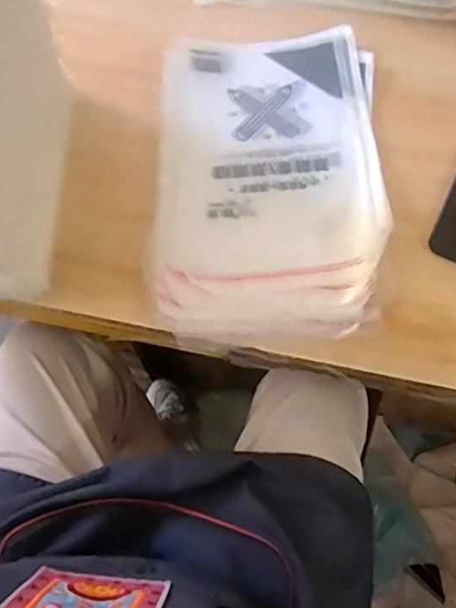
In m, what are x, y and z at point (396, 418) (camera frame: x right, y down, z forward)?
(0.364, 0.248, 1.243)

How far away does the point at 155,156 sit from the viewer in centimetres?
63.1

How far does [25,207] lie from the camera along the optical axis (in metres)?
0.518

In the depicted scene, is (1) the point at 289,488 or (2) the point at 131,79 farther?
(2) the point at 131,79

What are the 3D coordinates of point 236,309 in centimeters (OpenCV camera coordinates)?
(0.8, 0.6, 56.6)

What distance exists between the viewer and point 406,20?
2.278ft

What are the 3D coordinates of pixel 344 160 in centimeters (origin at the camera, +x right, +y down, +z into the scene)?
(12.6, -15.5, 63.0)

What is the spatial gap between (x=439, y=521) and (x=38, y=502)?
0.894m

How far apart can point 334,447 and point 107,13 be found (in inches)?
22.32

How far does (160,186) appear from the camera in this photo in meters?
0.616

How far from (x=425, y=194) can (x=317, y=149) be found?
0.413 ft

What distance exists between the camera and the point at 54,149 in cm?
58.8

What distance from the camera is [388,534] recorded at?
3.661 ft

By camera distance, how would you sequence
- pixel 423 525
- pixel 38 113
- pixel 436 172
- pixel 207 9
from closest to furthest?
pixel 38 113
pixel 436 172
pixel 207 9
pixel 423 525

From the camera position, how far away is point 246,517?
0.562m

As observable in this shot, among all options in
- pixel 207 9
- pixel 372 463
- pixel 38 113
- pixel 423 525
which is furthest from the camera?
pixel 372 463

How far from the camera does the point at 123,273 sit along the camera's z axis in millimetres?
582

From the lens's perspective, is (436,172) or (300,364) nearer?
(300,364)

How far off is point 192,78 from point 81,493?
0.459 m

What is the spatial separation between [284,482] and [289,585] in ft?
0.299

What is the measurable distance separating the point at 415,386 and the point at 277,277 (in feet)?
0.557

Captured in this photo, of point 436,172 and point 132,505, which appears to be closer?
point 132,505

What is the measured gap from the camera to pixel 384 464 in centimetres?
122.3
